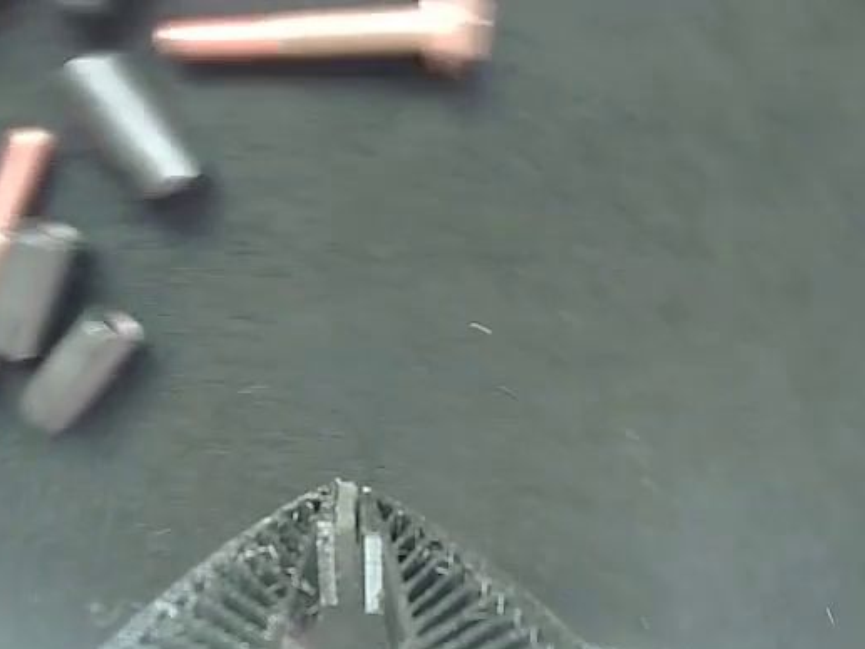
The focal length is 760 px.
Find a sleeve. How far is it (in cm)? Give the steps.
Location: (136, 126)
Edges: (97, 144), (158, 103)
Size in pixels = √((158 - 97)² + (144 - 103)²) = 73 px
Physical size ≈ 1.9 cm
Distance from the camera = focal length × physical size / size in pixels = 760 × 1.9 / 73 = 19.8 cm
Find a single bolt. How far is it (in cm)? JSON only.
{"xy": [327, 34], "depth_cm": 18.3}
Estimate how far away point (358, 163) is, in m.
0.201
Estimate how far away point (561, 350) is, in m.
0.211
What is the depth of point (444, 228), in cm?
20.4
